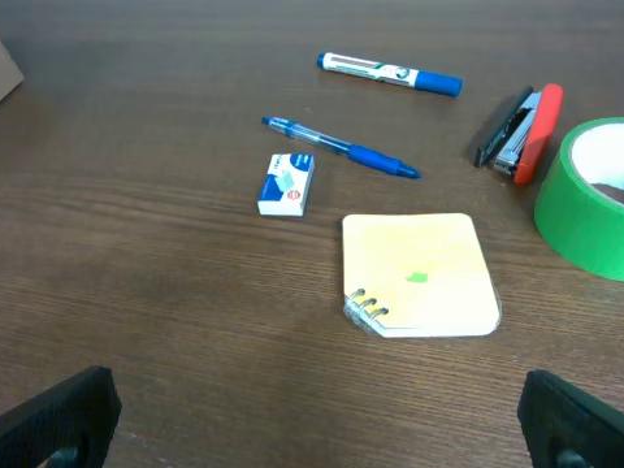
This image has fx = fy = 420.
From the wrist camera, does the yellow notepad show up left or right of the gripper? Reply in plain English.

Pretty sure it's right.

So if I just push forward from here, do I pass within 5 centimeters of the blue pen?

Yes

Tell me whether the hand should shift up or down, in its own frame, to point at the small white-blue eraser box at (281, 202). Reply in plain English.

Move down.

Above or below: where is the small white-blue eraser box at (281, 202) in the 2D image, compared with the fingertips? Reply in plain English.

In the 2D image, the small white-blue eraser box at (281, 202) is above the fingertips.

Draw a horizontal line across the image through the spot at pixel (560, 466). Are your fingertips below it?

No.

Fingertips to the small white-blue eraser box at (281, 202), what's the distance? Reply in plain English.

19.9 centimeters, roughly.

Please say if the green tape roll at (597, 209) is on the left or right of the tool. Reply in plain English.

Right, judging by the image.

